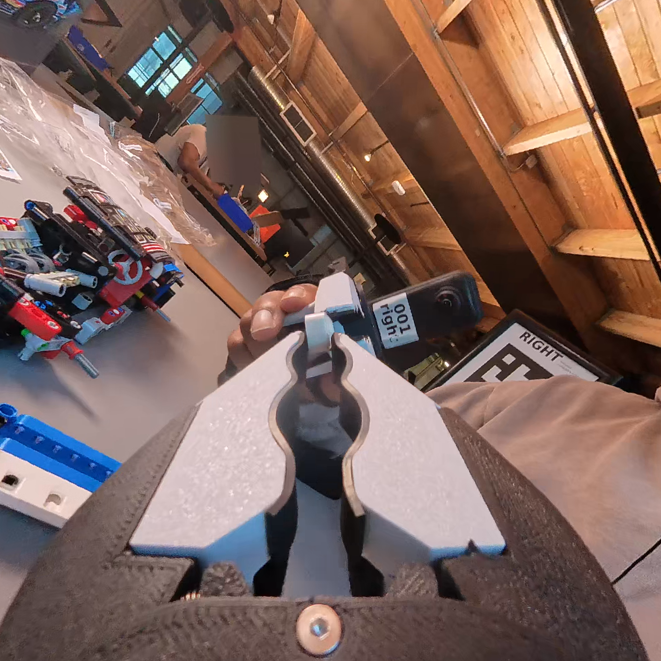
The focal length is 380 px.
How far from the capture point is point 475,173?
4.095 m

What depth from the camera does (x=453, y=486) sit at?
0.073 meters

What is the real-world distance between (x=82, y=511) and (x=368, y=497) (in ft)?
0.175

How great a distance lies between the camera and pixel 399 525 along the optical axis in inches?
2.52

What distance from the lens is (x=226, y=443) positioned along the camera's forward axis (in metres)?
0.082

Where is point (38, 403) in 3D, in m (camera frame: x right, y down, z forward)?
(-0.142, 0.036, 0.177)

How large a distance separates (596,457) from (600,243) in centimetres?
440.1

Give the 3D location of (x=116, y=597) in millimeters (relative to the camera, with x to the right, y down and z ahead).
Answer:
(-32, 41, 52)

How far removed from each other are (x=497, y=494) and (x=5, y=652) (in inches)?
3.20

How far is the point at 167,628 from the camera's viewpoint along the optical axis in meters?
0.045

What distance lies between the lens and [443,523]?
6.5 centimetres

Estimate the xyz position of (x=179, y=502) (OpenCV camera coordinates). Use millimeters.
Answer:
(-29, 33, 67)

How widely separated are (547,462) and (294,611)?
338 mm

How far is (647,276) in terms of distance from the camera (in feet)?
12.654

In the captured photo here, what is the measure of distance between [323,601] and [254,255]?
3.005 metres

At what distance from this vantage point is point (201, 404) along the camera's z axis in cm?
9.5

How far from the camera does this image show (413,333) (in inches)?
11.96
